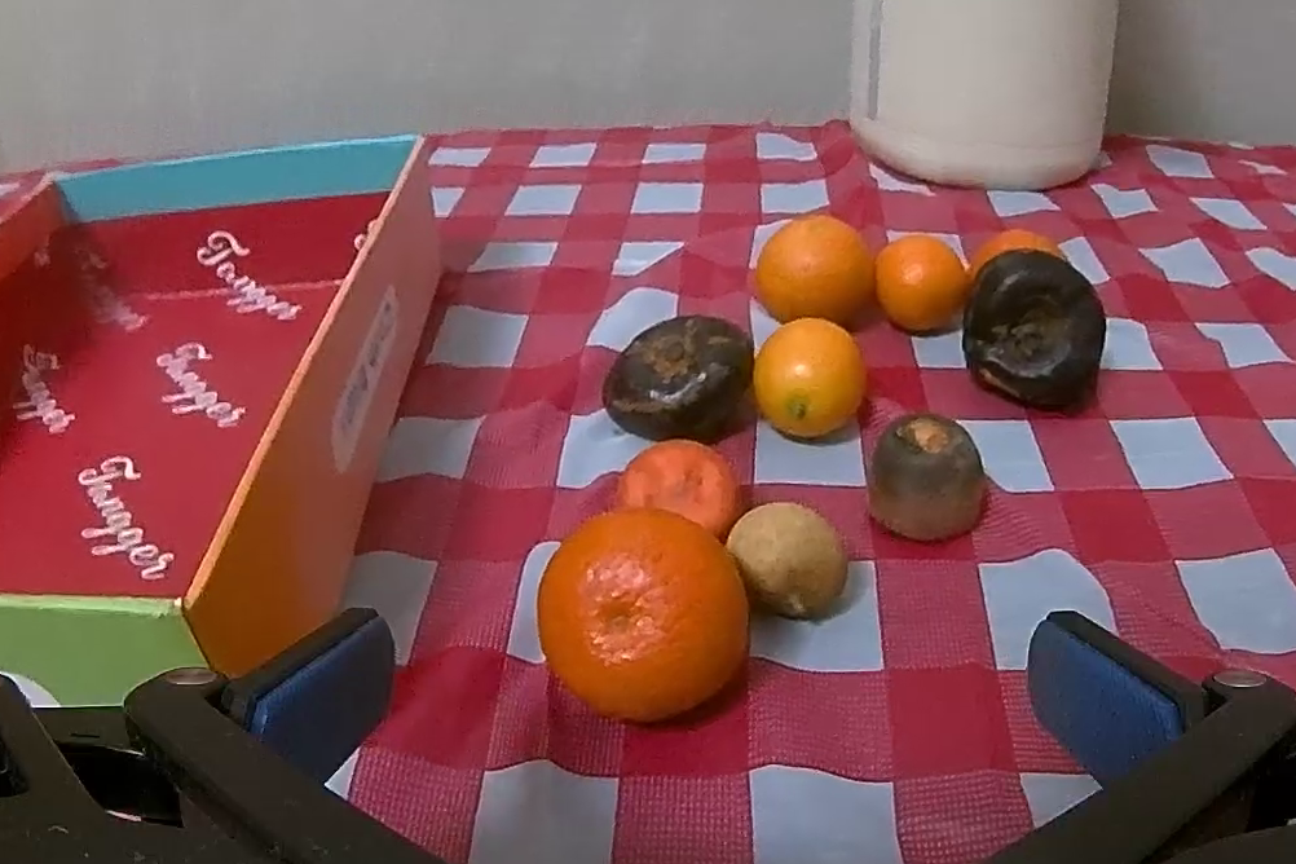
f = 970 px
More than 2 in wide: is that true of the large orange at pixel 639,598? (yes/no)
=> No
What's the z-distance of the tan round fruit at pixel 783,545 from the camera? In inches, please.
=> 8.0 in, roughly.
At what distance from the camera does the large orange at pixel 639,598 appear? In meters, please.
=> Estimated at 0.175 m.
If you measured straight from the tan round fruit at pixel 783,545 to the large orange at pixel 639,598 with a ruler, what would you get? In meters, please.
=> Around 0.041 m.
